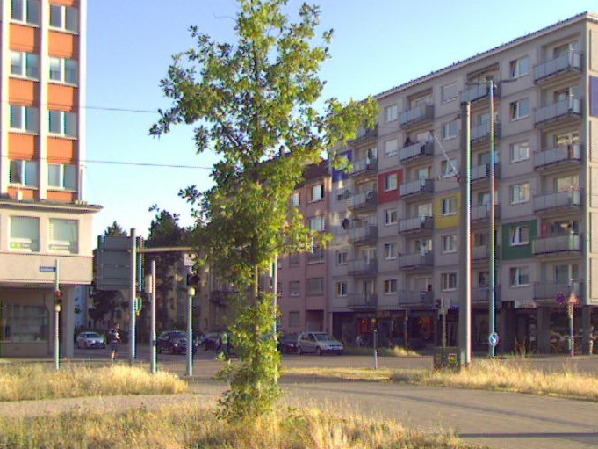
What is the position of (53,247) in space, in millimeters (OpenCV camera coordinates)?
(-13258, 1227, 46608)

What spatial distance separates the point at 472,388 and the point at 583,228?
136 feet

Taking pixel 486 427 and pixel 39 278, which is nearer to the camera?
pixel 486 427

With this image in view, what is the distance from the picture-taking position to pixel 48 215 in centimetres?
4719

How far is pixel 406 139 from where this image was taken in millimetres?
70308

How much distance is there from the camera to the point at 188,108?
1029 cm

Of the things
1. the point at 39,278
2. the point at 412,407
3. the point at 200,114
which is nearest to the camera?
the point at 200,114

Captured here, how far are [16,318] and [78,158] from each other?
1113 centimetres

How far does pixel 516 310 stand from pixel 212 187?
185 ft

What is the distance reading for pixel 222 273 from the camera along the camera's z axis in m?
10.2

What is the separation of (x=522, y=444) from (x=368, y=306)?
65216 mm

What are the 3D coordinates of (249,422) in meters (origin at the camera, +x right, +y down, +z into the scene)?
(-0.57, 2.18, 9.77)

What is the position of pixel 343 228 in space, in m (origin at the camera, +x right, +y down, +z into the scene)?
(4.08, 0.41, 78.94)

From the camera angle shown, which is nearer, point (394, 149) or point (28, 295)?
point (28, 295)

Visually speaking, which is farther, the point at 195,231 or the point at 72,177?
the point at 72,177

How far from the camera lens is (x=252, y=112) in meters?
10.6

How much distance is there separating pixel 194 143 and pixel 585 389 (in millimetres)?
10243

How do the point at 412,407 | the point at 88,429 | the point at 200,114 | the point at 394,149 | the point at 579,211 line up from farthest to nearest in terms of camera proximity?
the point at 394,149 → the point at 579,211 → the point at 412,407 → the point at 88,429 → the point at 200,114

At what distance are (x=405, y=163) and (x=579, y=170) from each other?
1881 centimetres

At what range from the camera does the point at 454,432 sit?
1083cm

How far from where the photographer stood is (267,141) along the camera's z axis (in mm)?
10768

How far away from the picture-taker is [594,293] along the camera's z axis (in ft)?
182

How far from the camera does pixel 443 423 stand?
10.9m
